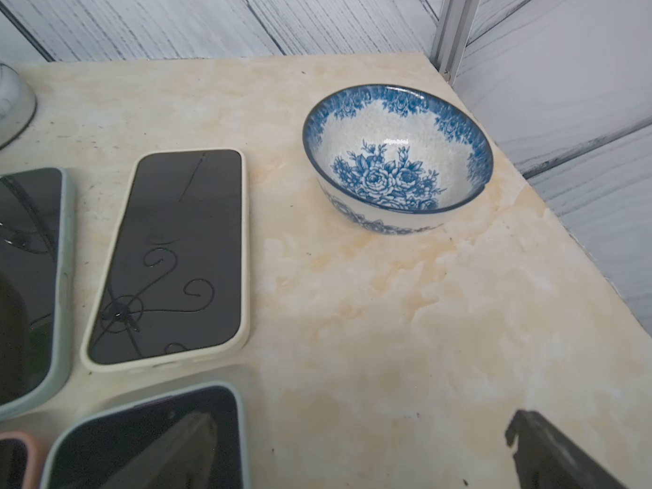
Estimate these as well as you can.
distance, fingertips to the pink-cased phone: 138 mm
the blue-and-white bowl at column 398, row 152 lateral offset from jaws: Right 24 mm
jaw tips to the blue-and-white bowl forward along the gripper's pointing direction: 174 mm
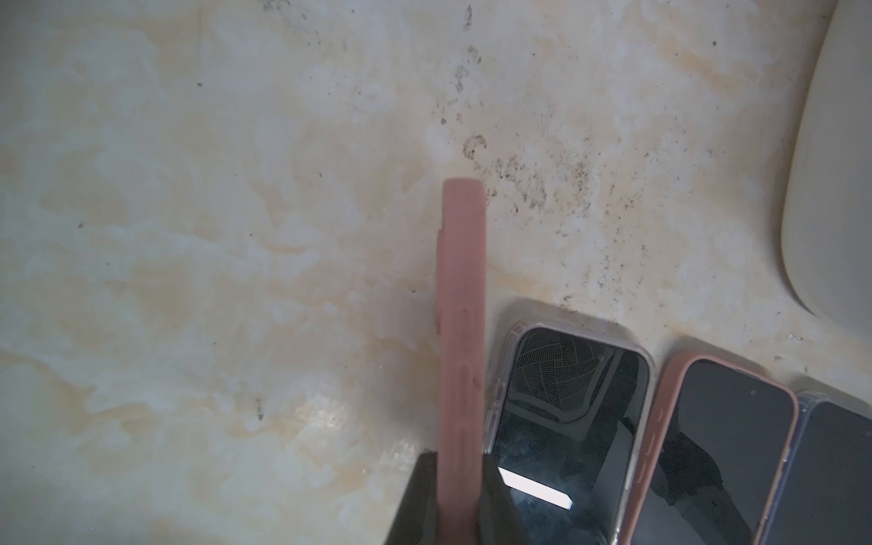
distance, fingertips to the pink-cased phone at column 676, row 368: 128 mm
